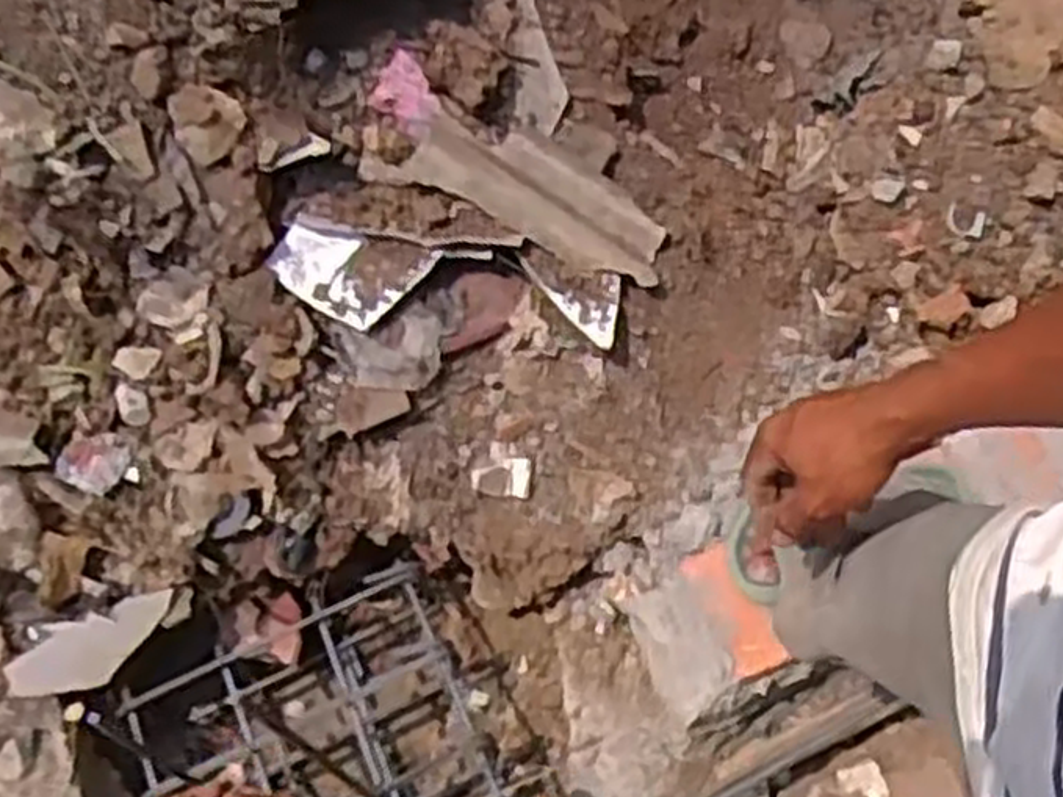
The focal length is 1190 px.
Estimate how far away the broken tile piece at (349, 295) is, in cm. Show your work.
Opposite edges: (267, 261), (412, 290)
Real span ≈ 17.7 cm
Apparent span = sqrt((412 - 267)^2 + (290 - 261)^2) = 148 px
Distance = focal length * real span / apparent span = 1190 * 17.7 / 148 = 142.3 cm
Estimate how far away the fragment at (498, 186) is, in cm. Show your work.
Opposite edges: (361, 158), (657, 281)
Real span ≈ 39.2 cm
Apparent span = sqrt((657 - 361)^2 + (281 - 158)^2) = 321 px
Distance = focal length * real span / apparent span = 1190 * 39.2 / 321 = 145.3 cm
